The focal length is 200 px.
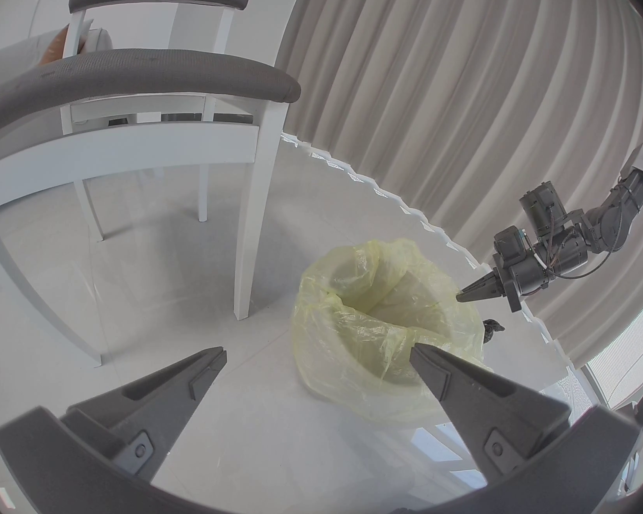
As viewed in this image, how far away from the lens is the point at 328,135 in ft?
4.83

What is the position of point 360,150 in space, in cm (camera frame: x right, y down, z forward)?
(28.9, -76.5, 135.0)

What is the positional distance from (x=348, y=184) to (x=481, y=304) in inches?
40.28

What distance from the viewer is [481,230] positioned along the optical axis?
41.37 inches

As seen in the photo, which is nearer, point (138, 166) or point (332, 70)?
point (138, 166)

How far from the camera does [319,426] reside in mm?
324

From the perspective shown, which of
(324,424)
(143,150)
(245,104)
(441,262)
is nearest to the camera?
(143,150)

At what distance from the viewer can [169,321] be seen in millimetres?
357

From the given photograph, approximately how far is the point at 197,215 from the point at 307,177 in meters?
0.70

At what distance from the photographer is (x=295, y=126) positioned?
1.60m

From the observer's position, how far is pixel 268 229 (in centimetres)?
68.0

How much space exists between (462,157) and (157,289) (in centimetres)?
148.6

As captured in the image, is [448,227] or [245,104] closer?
[245,104]

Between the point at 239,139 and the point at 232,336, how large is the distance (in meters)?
0.38

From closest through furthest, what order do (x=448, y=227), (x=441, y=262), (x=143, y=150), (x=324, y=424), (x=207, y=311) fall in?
1. (x=143, y=150)
2. (x=324, y=424)
3. (x=207, y=311)
4. (x=441, y=262)
5. (x=448, y=227)

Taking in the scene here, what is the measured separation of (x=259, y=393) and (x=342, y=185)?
116.4cm

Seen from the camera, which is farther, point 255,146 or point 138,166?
point 255,146

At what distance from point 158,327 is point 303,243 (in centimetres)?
48.9

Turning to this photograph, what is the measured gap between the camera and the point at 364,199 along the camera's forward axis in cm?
117.4

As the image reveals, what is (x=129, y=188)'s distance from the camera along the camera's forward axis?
0.57 metres

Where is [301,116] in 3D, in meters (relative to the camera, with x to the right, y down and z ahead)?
(-0.162, -1.216, 1.525)

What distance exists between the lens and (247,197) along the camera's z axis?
0.23m

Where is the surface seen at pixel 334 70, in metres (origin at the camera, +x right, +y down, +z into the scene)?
(0.113, -1.425, 1.199)
